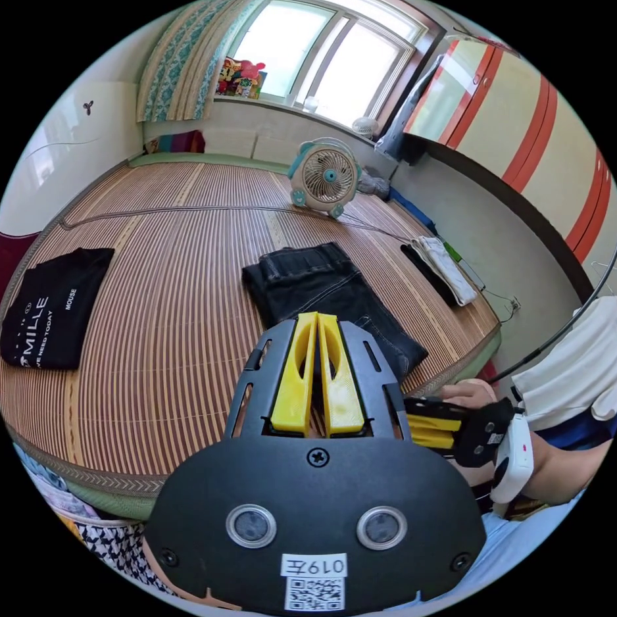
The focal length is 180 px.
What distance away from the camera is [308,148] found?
2.120 ft

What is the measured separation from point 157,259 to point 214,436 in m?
0.436

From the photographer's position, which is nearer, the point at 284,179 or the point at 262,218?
the point at 262,218

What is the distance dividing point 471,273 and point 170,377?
2124mm

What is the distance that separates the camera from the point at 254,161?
129.7 cm

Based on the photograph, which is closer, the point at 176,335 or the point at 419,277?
the point at 176,335

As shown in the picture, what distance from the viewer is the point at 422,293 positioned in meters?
0.711

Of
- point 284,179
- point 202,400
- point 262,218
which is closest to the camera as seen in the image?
point 202,400

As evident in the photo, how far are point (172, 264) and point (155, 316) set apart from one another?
0.160 metres

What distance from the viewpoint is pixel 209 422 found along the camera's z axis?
0.227 m

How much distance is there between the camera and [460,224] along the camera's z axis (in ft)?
4.350

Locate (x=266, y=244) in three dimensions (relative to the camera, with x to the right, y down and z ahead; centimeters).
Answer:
(-12.8, -19.4, 53.7)

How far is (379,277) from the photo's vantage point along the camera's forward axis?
2.126 ft

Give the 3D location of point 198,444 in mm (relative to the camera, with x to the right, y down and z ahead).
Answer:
(-165, 199, 200)

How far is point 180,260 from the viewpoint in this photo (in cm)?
40.0

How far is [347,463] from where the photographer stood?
0.042 metres

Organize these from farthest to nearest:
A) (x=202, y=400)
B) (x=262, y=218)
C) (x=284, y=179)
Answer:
(x=284, y=179), (x=262, y=218), (x=202, y=400)

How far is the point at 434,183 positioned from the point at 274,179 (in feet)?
5.420

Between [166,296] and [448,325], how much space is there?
94.7 cm

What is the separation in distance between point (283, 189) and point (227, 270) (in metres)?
0.793

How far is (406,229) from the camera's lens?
4.199 feet

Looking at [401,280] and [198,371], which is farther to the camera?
[401,280]

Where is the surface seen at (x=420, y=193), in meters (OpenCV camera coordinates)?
(1.228, -1.291, 1.607)
